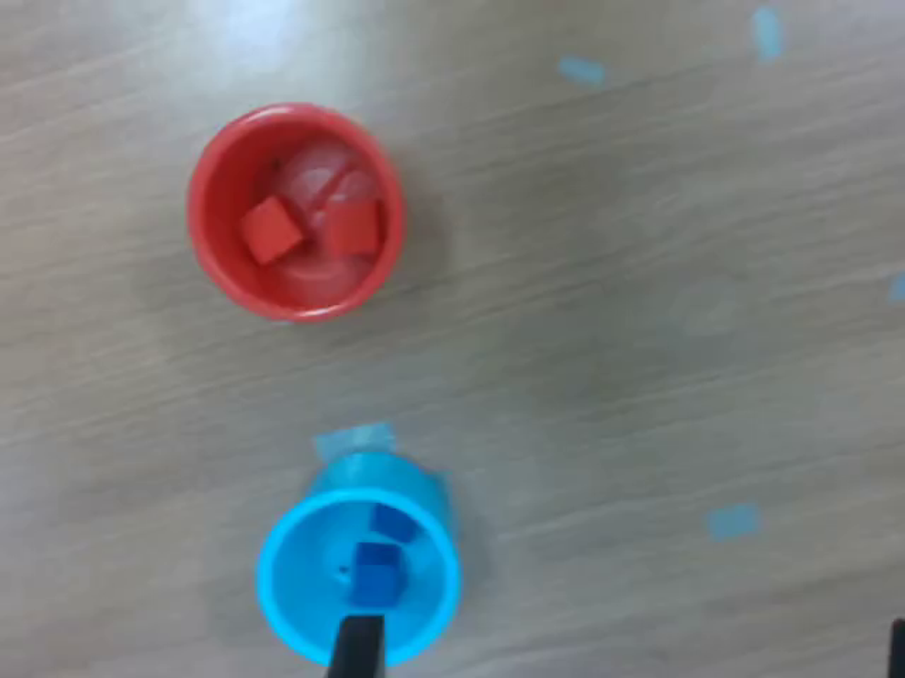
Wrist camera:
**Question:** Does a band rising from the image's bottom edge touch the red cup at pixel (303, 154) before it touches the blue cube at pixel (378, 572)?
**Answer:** No

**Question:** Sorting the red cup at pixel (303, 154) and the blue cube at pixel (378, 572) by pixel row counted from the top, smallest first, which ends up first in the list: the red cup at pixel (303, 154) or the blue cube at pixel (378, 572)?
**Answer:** The red cup

